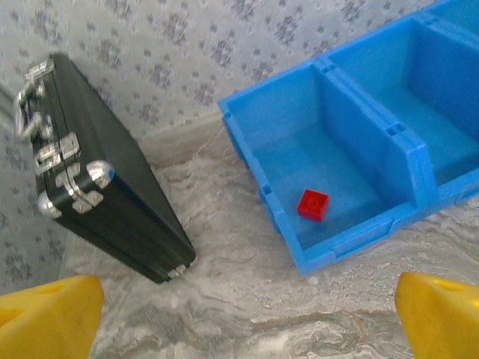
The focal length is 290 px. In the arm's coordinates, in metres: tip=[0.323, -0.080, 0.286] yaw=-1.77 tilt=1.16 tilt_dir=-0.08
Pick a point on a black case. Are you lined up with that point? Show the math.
Black case: at (105, 186)
Where the gripper would land, going straight down: below the image
Offset right in the image ≈ -0.136 m
Offset up in the image ≈ 0.115 m
Image right, in the arm's axes = (cos(yaw), sin(yaw)) = (cos(-1.77), sin(-1.77)) = (-0.198, -0.980)
Image up, in the arm's axes = (-sin(yaw), cos(yaw)) = (0.980, -0.198)
Move = offset right × image right + offset up × image up = -0.136 × (-0.198, -0.980) + 0.115 × (0.980, -0.198) = (0.140, 0.111) m
Goal = tip + move = (0.323, -0.080) + (0.140, 0.111) = (0.463, 0.031) m
Length of the move = √(0.140² + 0.111²) = 0.179 m
Lined up (within 0.02 m)? 0.179 ≥ 0.02, so no
